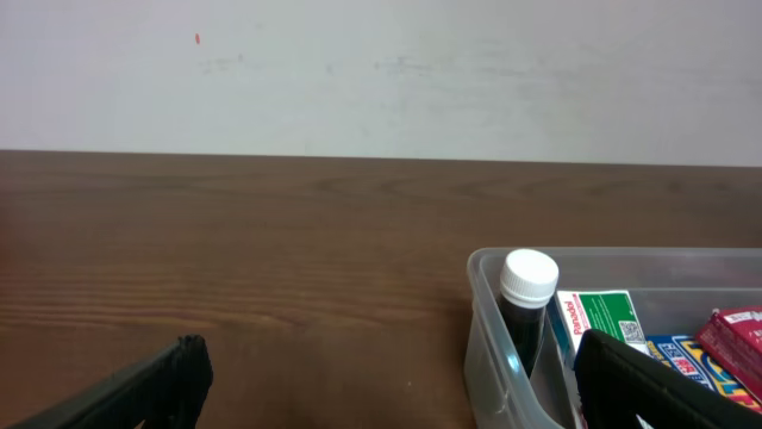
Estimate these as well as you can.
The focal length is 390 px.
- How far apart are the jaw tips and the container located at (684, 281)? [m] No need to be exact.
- roughly 0.28 m
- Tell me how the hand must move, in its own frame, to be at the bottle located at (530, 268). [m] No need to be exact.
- 0.08 m to the right, 0.05 m down, 0.11 m forward
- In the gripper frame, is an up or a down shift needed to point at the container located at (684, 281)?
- down
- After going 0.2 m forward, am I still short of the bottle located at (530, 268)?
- no
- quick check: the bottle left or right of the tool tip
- right
